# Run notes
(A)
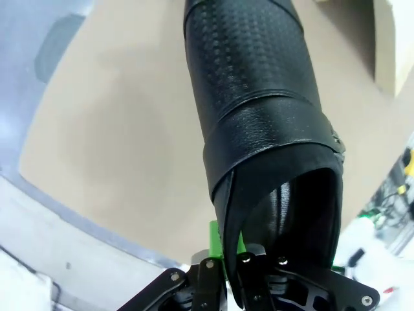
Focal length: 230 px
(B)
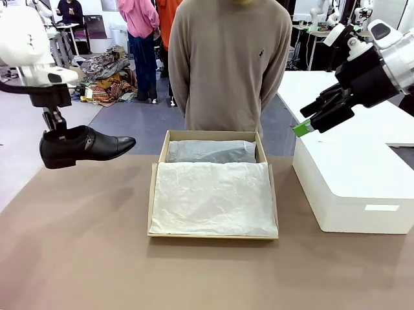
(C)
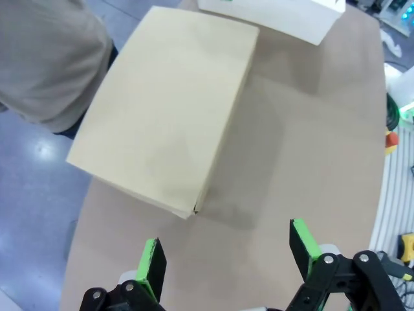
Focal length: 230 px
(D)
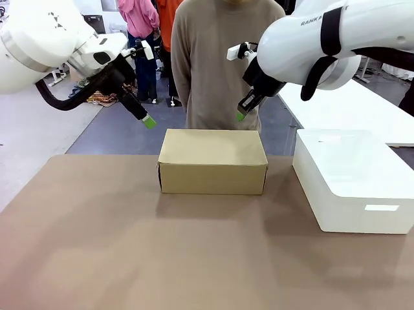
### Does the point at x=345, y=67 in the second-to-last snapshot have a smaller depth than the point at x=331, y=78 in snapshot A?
no

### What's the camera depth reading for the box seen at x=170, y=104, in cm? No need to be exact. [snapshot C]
approximately 33 centimetres

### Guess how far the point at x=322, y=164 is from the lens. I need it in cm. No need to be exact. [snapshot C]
approximately 45 centimetres

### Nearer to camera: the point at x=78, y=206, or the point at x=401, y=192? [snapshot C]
the point at x=401, y=192

